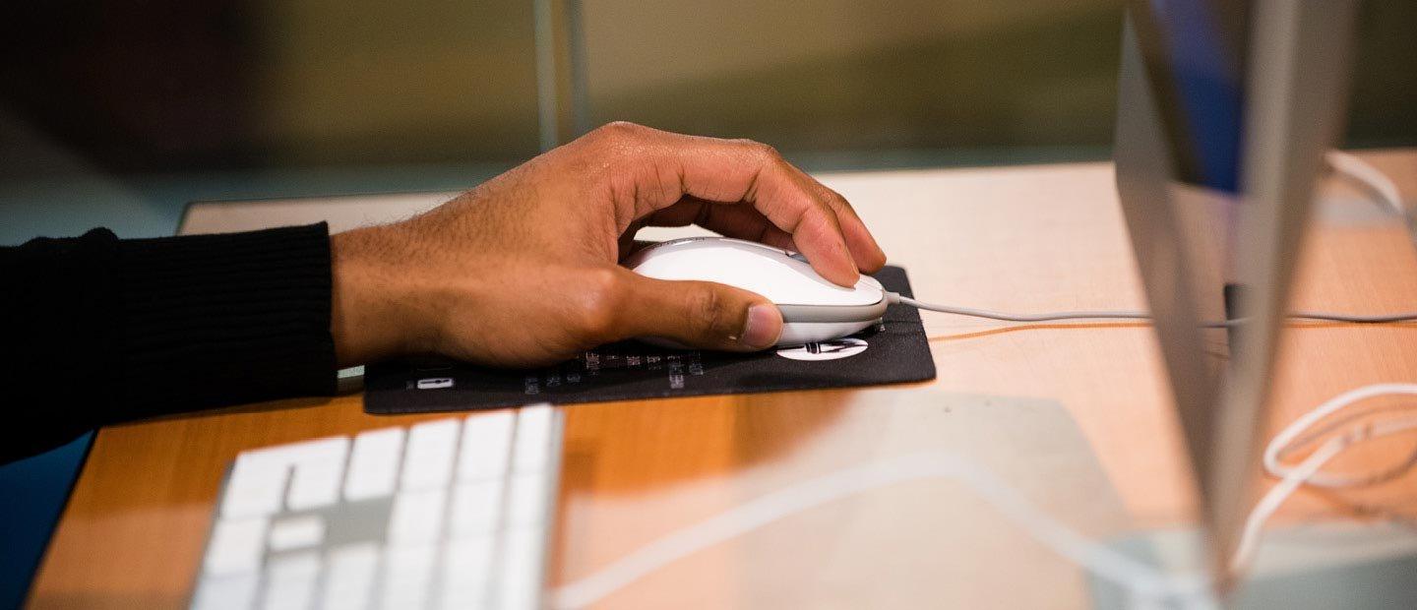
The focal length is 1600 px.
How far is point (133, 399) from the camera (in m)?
0.60
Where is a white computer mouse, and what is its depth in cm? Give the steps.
Pixel: (770, 280)
Endpoints: (637, 252), (880, 317)
Apparent size = sqrt((880 - 637)**2 + (317 - 252)**2) = 252 px
Actual size ~ 10.1 cm
Depth = focal length * actual size / apparent size = 1600 * 10.1 / 252 = 64.1 cm
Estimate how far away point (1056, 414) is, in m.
0.60
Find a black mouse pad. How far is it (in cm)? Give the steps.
Pixel: (662, 370)
Endpoints: (364, 399), (926, 348)
Apparent size = sqrt((926 - 364)**2 + (399 - 348)**2) = 564 px
Actual size ~ 22.2 cm
Depth = focal length * actual size / apparent size = 1600 * 22.2 / 564 = 63.0 cm
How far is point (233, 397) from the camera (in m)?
0.61
